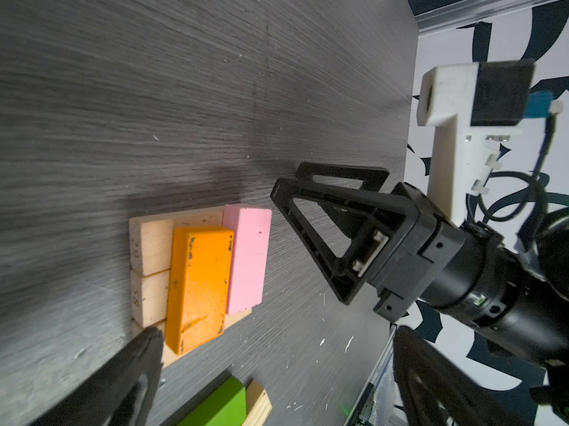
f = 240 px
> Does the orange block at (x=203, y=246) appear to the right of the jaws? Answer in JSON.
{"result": false}
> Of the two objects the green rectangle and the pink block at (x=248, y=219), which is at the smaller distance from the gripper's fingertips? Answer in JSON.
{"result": "pink block"}
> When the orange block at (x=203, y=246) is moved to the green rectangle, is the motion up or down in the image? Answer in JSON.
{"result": "down"}
